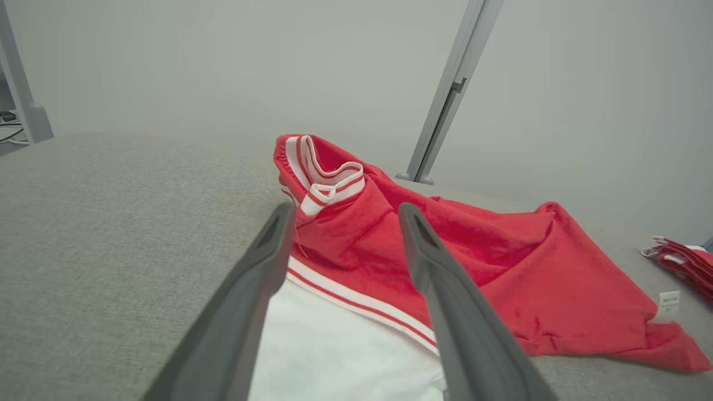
Okay, how far behind the spot at pixel (241, 189) does the spot at pixel (552, 192) sit?
[a] 11.3 in [b] 46.5 in [c] 18.1 in [d] 29.0 in
=> c
What's the distance to the spot at pixel (530, 342) from the camera position?
[a] 7.9 in [b] 3.6 in
=> a
For this image, determine the depth of the spot at pixel (404, 324).
[a] 7.4 in [b] 4.2 in [c] 13.0 in [d] 2.4 in
=> a
